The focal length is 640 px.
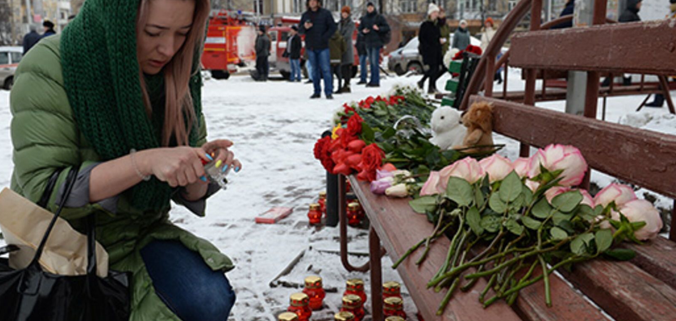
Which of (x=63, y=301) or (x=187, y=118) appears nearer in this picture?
(x=63, y=301)

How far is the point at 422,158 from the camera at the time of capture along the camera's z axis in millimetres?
2569

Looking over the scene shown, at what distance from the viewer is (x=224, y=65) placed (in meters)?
22.2

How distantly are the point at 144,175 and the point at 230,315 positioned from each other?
4.39 ft

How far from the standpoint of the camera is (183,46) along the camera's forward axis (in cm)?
202

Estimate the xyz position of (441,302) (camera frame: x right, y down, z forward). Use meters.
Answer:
(0.22, 0.30, 1.36)

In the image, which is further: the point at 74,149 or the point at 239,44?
the point at 239,44

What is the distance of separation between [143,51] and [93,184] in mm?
434

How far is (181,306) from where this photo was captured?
1.99 meters

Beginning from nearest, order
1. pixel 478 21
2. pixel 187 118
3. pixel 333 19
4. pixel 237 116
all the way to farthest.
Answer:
1. pixel 187 118
2. pixel 237 116
3. pixel 333 19
4. pixel 478 21

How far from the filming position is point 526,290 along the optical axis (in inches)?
54.2

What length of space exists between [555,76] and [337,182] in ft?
11.9

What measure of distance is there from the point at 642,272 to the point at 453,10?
183 feet

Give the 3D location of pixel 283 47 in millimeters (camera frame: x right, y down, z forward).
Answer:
(-1908, -3920, 22381)

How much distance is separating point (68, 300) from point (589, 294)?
1278mm

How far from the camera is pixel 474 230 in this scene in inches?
61.2

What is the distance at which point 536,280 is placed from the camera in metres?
1.36

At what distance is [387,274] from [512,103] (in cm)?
115

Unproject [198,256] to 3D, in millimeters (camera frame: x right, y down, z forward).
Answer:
(-471, 323, 2149)

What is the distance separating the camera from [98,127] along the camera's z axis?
1.86 metres

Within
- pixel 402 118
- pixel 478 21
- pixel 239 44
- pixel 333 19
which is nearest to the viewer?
pixel 402 118

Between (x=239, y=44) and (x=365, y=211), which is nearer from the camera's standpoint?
(x=365, y=211)

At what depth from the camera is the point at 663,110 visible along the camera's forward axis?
9184mm
